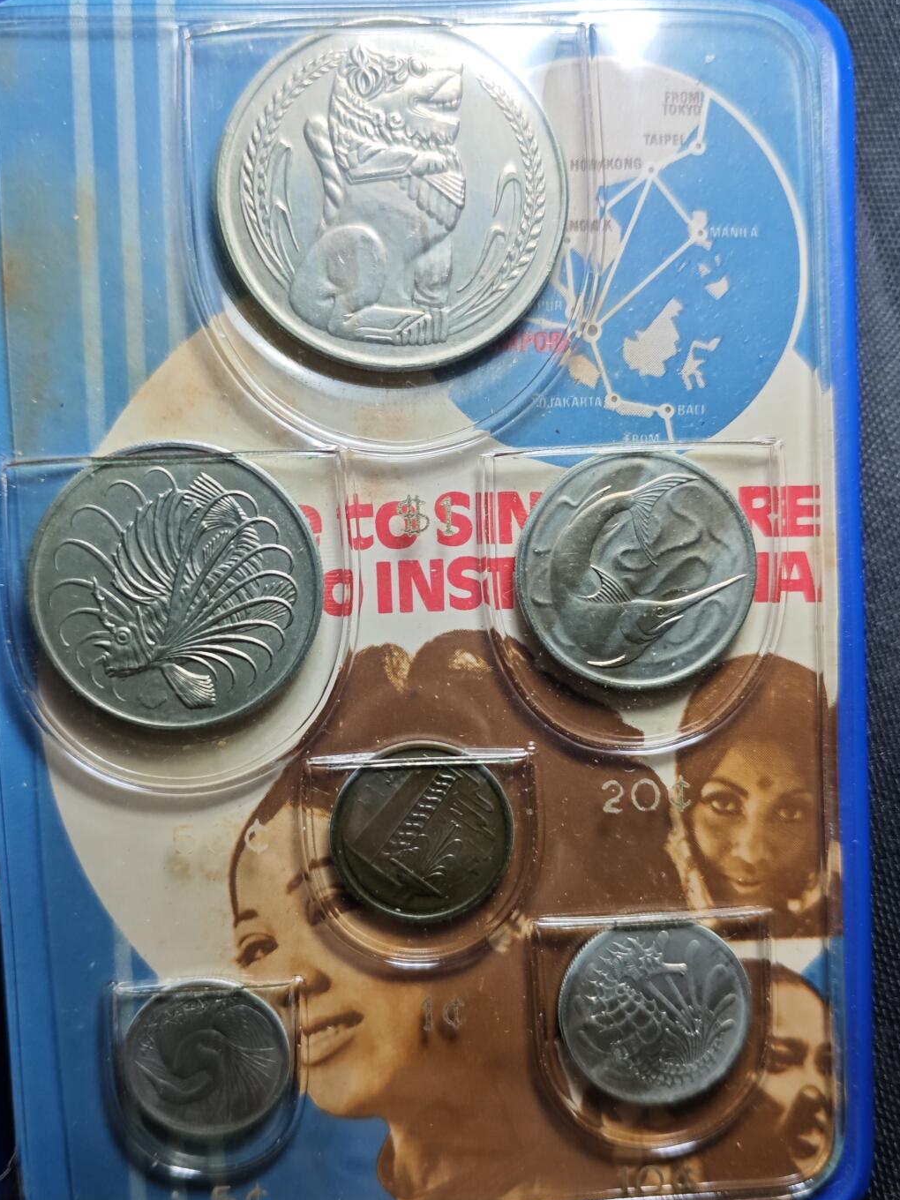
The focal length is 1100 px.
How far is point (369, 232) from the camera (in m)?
0.105
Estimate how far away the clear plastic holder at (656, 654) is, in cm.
10.9
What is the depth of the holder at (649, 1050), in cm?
11.1
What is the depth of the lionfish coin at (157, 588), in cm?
10.7
